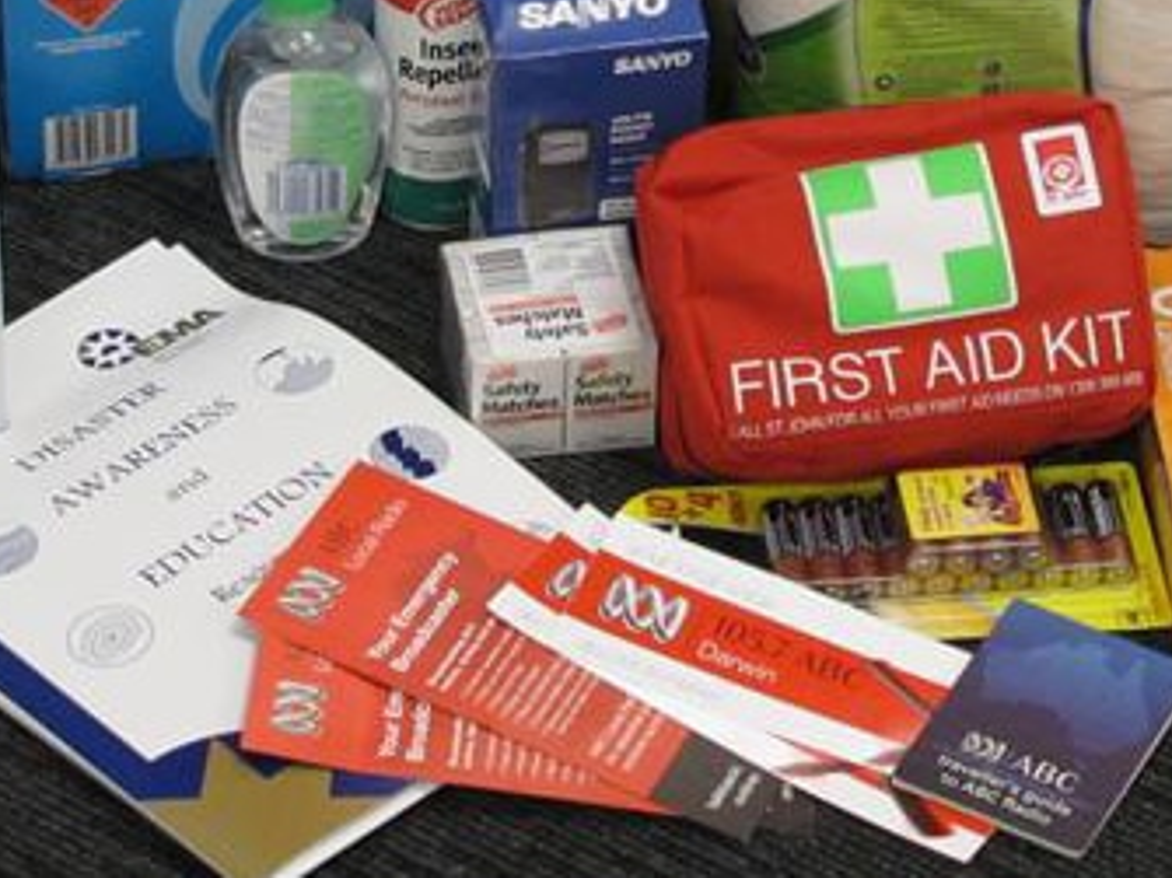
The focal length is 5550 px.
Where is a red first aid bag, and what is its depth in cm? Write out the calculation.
Location: (893, 288)
Opposite edges: (655, 313), (1138, 260)
Size in the image = √((1138 − 655)² + (313 − 260)²) = 486 px
True size ≈ 16.7 cm
Depth = focal length × true size / size in the image = 5550 × 16.7 / 486 = 190.7 cm
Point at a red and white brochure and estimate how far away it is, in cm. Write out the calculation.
Location: (474, 662)
Opposite edges: (299, 536), (760, 816)
Size in the image = √((760 − 299)² + (816 − 536)²) = 539 px
True size ≈ 18.1 cm
Depth = focal length × true size / size in the image = 5550 × 18.1 / 539 = 186.4 cm
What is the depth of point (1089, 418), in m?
1.92
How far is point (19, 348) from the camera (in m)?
1.98
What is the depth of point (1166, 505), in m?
1.91
